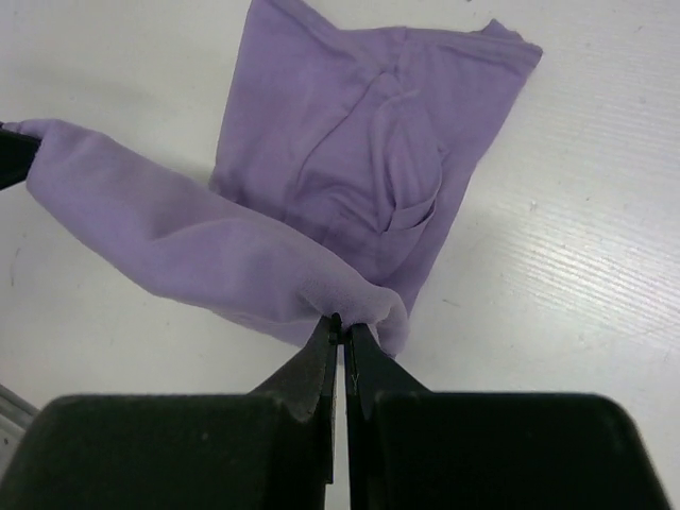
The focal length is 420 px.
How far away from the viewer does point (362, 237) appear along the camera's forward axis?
31.7 centimetres

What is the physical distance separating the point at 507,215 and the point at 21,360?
50.7 centimetres

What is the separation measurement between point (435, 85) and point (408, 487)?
314 mm

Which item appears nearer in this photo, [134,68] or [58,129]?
[58,129]

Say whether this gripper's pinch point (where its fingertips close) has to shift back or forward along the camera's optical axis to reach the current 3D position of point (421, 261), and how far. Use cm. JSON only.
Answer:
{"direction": "forward", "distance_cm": 15.3}

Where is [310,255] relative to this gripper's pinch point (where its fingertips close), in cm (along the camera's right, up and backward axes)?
(-1.0, 2.4, -0.4)

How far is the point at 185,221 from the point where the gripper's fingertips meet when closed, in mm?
76

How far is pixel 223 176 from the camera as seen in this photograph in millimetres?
358

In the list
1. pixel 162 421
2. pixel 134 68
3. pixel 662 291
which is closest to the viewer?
pixel 162 421

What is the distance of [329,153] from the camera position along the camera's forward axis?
12.95 inches

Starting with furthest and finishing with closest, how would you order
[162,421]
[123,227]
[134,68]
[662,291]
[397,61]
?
[134,68] → [397,61] → [662,291] → [123,227] → [162,421]

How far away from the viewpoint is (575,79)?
0.277 metres

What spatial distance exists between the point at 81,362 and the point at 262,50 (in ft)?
1.147

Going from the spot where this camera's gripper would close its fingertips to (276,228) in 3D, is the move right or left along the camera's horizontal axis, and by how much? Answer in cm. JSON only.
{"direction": "left", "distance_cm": 2.5}

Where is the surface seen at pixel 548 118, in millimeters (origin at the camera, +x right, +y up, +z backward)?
(139, 95, -282)

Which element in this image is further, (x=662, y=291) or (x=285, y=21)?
(x=285, y=21)

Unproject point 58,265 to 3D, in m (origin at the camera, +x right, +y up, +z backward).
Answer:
(-0.294, -0.007, -0.424)

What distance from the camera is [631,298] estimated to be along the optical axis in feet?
0.880

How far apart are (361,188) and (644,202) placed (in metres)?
0.188

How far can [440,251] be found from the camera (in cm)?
30.5

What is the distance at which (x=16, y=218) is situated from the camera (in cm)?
44.2

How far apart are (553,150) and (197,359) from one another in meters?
0.332

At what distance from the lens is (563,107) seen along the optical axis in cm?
27.9

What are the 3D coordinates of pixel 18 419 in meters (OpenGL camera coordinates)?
(-0.347, -0.172, -0.440)

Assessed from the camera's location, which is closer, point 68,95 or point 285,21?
point 285,21

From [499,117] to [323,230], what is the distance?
151 mm

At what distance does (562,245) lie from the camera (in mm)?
281
